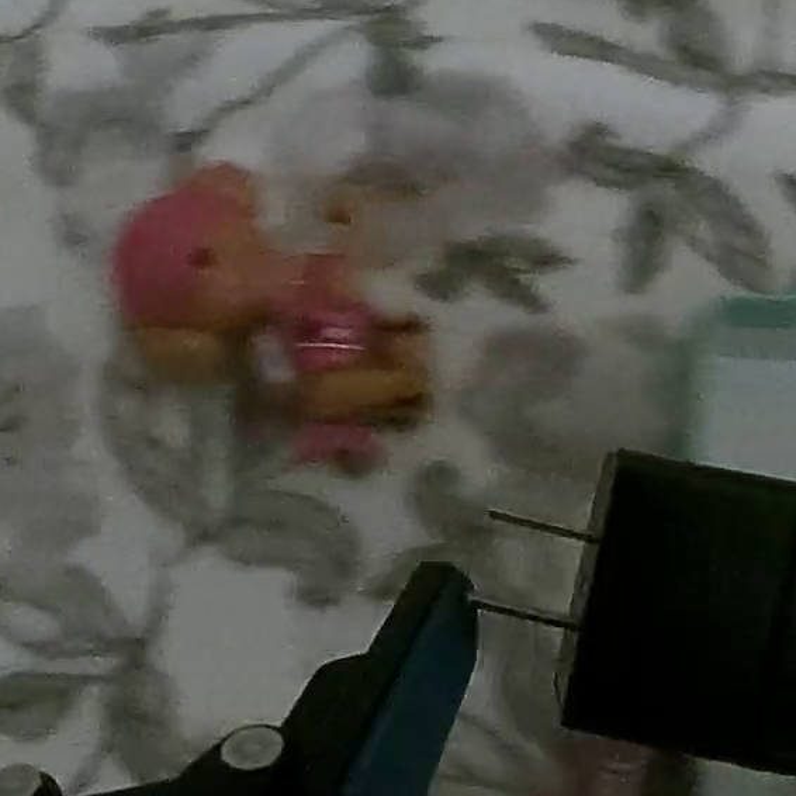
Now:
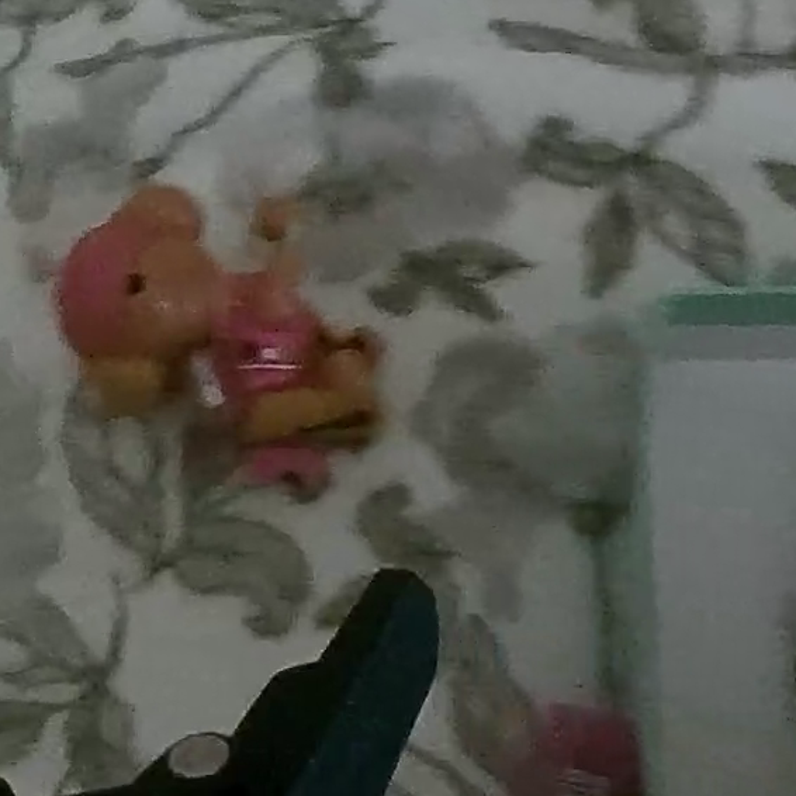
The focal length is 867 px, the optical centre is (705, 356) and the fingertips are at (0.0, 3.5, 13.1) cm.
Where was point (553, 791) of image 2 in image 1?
[597, 752]
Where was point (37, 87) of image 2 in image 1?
[71, 51]
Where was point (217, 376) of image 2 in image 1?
[284, 352]
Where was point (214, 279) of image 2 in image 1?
[278, 257]
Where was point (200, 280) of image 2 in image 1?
[265, 258]
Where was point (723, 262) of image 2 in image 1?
[748, 268]
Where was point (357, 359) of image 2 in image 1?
[416, 342]
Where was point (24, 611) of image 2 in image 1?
[55, 581]
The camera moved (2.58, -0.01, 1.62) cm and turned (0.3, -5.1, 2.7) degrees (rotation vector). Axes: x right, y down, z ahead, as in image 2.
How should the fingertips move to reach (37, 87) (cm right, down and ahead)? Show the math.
In image 1: (71, 51)
Lens distortion: too large to triangulate
Estimated depth: about 18.8 cm
Right of the camera: about -19.5 cm
Down from the camera: about -7.9 cm
Offset = (right, down, depth) - fingertips = (-19.5, -7.9, 18.8) - (0.0, 3.5, 13.1) = (-19.5, -11.4, 5.7) cm
Between the fingers? no
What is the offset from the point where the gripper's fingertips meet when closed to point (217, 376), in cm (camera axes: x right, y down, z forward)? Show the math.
In image 1: (284, 352)
Lens distortion: too large to triangulate
Estimated depth: about 15.4 cm
Right of the camera: about -9.8 cm
Down from the camera: about 0.4 cm
Offset = (right, down, depth) - fingertips = (-9.8, 0.4, 15.4) - (0.0, 3.5, 13.1) = (-9.8, -3.1, 2.3) cm
Between the fingers? no
